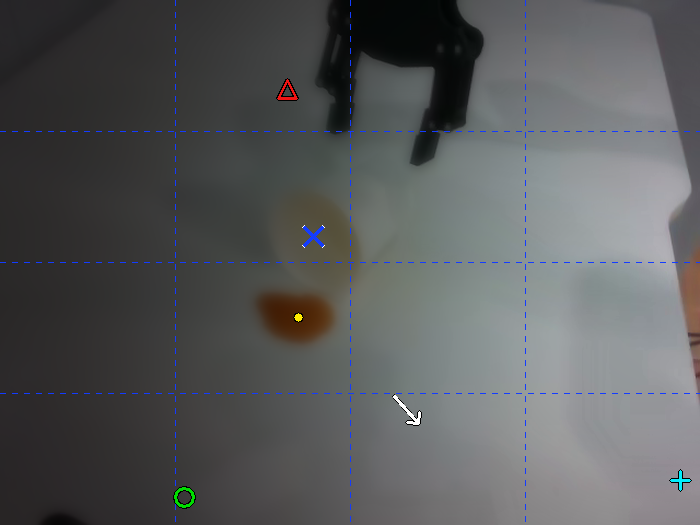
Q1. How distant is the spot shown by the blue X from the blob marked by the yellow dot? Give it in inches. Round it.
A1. 2 in

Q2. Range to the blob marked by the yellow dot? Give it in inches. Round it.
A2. 16 in

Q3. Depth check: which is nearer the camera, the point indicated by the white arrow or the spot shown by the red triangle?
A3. the point indicated by the white arrow

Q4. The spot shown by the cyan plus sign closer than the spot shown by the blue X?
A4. yes

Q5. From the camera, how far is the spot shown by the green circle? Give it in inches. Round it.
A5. 13 in

